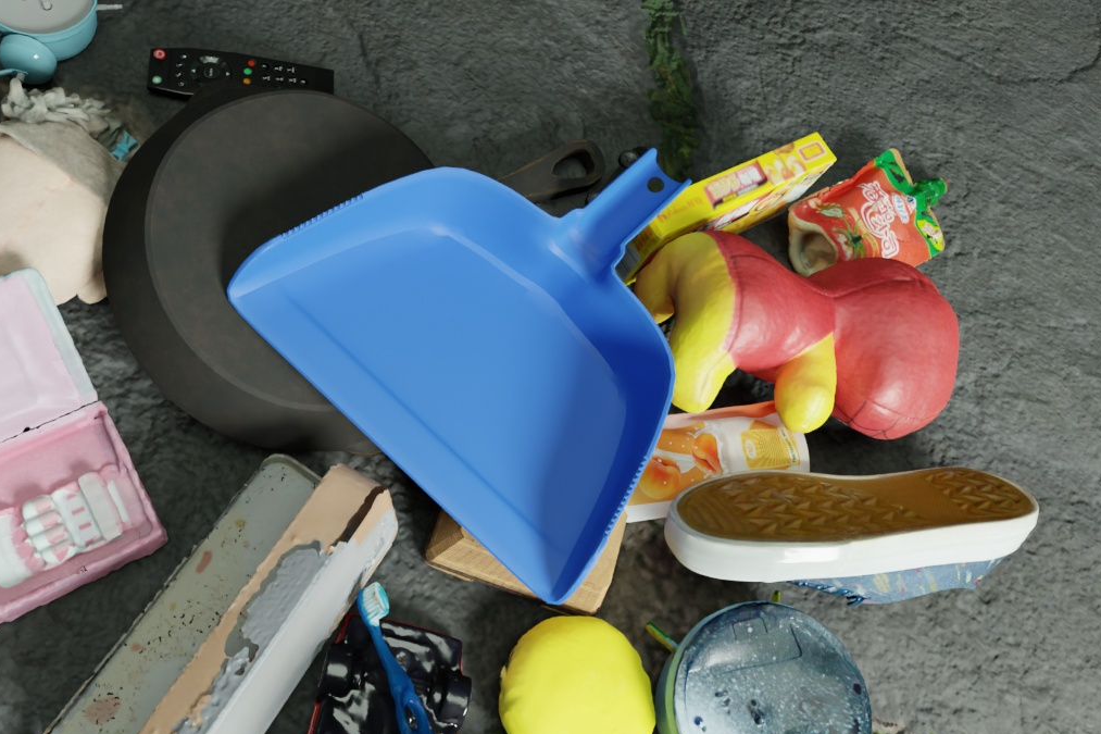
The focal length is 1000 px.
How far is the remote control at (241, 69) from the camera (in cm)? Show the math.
Edge pixels: (147, 72), (334, 72)
Physical span across the view ≈ 12.9 cm
Span in pixels = 334 - 147 = 187 px
Depth = focal length · physical span / span in pixels = 1000 · 12.9 / 187 = 69.0 cm
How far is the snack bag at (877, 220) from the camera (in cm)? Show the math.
Edge pixels: (787, 226), (940, 226)
Physical span across the view ≈ 11.3 cm
Span in pixels = 940 - 787 = 153 px
Depth = focal length · physical span / span in pixels = 1000 · 11.3 / 153 = 73.9 cm
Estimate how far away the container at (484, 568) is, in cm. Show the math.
Edge pixels: (425, 561), (616, 564)
Physical span across the view ≈ 11.2 cm
Span in pixels = √((616 - 425)² + (564 - 561)²) = 191 px
Depth = focal length · physical span / span in pixels = 1000 · 11.2 / 191 = 58.6 cm
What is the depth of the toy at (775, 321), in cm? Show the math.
Edge pixels: (634, 293), (958, 346)
Physical span across the view ≈ 20.9 cm
Span in pixels = √((958 - 634)² + (346 - 293)²) = 328 px
Depth = focal length · physical span / span in pixels = 1000 · 20.9 / 328 = 63.7 cm
